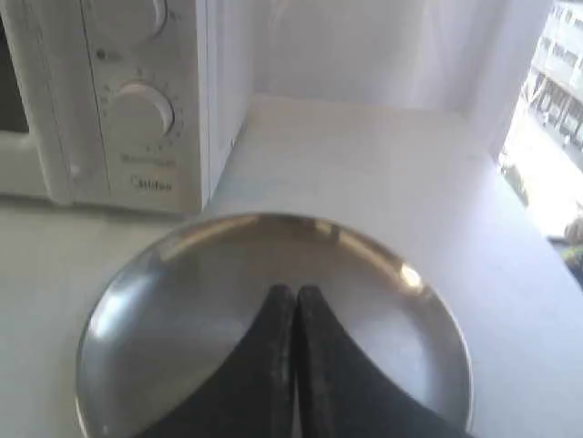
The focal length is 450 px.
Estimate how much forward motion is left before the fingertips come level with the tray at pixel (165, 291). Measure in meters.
0.196
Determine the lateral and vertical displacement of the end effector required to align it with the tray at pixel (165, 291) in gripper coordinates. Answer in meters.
left by 0.092, then down by 0.112
